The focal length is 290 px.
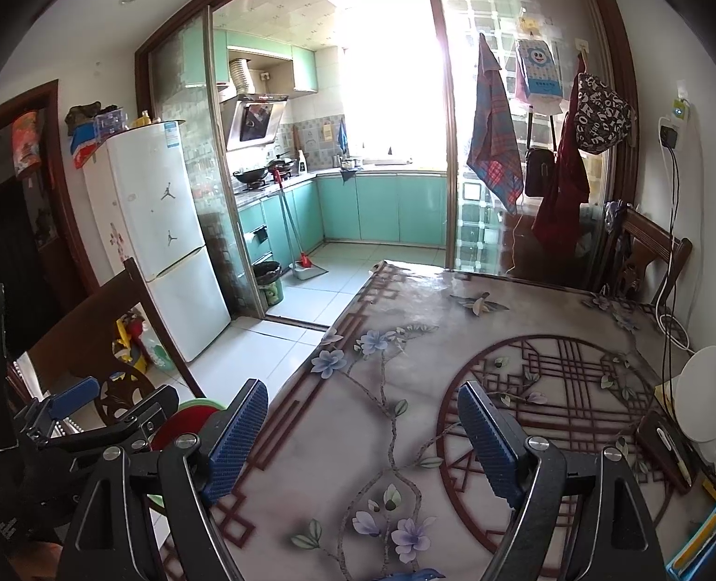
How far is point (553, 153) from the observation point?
2.529 feet

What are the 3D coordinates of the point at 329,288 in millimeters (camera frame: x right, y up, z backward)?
(-213, 15, -2173)

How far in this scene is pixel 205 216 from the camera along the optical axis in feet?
5.533

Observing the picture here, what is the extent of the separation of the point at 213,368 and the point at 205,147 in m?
1.329

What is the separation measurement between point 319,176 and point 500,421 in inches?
114.00

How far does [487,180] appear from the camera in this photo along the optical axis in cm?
95.5

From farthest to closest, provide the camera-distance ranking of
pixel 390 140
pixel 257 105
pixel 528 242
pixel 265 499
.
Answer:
pixel 390 140 → pixel 257 105 → pixel 528 242 → pixel 265 499

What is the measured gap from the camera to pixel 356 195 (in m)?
2.667

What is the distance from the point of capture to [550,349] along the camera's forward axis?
0.420 m

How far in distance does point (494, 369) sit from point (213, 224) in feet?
6.014

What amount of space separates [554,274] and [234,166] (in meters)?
2.632

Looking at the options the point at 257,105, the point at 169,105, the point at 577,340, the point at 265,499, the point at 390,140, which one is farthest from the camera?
the point at 390,140

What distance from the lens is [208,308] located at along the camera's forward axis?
1.689m

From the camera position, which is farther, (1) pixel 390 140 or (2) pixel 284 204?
(1) pixel 390 140

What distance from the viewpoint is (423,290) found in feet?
2.062

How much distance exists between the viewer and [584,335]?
431 millimetres

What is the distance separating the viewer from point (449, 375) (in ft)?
1.345

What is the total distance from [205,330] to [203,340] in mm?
65

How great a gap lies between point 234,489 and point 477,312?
0.518 m

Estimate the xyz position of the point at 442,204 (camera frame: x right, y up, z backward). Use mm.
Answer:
(752, 776, -2416)

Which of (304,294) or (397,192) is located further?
(397,192)

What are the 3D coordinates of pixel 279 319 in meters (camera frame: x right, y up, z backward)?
(-0.531, -0.192, -1.888)
